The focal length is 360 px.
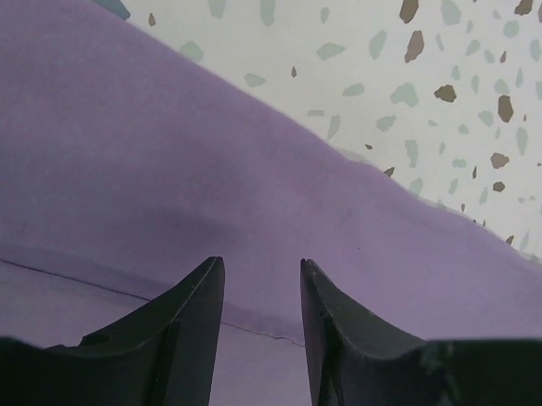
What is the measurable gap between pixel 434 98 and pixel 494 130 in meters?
0.065

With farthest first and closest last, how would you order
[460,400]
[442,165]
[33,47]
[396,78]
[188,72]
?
[442,165] → [396,78] → [188,72] → [33,47] → [460,400]

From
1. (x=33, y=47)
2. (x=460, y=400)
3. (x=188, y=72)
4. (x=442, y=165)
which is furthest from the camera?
(x=442, y=165)

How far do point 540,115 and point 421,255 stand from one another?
5.95 inches

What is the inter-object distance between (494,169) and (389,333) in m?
0.245

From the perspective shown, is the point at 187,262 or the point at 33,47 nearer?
the point at 33,47

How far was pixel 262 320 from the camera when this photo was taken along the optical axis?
8.33 inches

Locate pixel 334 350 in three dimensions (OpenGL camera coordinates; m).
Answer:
(0.011, -0.026, -0.064)

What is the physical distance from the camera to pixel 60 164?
157 mm

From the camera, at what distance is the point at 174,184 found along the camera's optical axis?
0.583 ft

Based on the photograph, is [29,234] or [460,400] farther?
[29,234]

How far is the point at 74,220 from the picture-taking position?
6.43 inches

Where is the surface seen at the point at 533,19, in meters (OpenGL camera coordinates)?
(0.189, 0.132, -0.254)

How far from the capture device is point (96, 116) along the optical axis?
15.9cm

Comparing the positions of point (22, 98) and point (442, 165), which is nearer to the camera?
point (22, 98)

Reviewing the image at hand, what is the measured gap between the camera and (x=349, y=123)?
0.210 metres

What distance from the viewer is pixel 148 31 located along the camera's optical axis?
0.529 ft

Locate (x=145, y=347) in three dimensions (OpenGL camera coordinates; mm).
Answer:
(-22, -25, -64)

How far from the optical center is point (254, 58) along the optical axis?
18.2 centimetres

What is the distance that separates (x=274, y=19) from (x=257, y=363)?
192 millimetres

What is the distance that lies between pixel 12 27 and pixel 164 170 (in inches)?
3.11

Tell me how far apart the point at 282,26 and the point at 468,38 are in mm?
135

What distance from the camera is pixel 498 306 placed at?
0.981 feet
